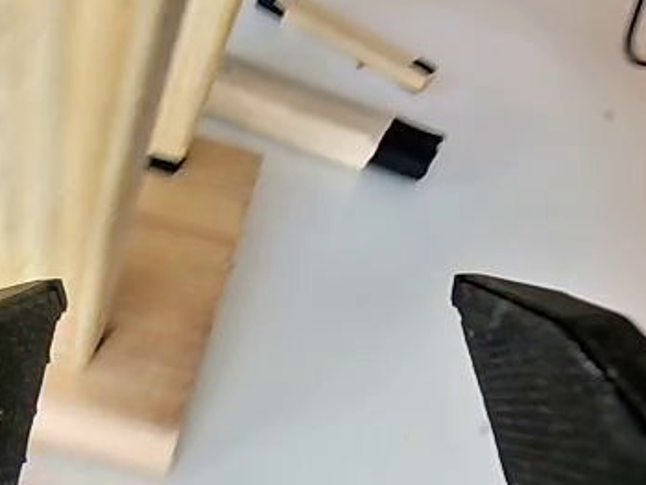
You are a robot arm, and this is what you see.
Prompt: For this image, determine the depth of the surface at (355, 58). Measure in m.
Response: About 0.393 metres

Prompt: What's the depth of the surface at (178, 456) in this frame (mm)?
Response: About 174 millimetres

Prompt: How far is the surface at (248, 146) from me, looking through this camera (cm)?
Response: About 29.7 centimetres

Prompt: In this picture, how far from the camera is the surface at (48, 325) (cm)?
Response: About 8.9 centimetres

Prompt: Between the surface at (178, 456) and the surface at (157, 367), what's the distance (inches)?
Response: About 1.1 inches

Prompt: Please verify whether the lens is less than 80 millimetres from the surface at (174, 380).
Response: No

